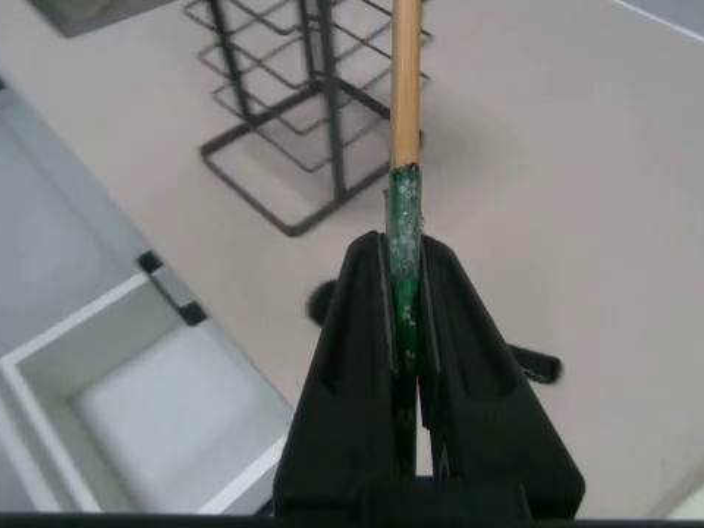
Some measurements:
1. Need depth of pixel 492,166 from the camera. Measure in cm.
47.9cm
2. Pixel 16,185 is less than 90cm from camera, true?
no
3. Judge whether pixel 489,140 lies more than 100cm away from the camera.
no
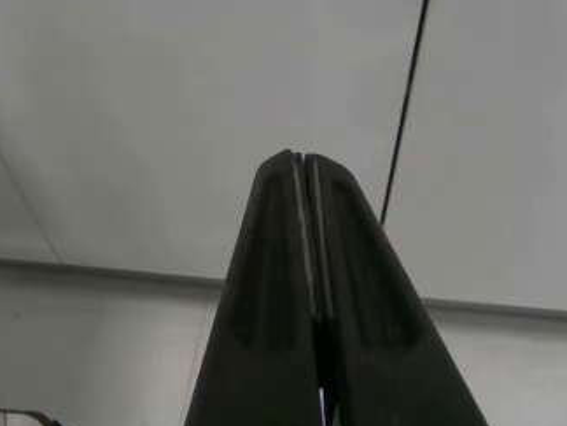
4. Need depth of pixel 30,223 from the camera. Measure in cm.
66.7cm
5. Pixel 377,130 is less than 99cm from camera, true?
yes
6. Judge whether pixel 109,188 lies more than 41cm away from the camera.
yes
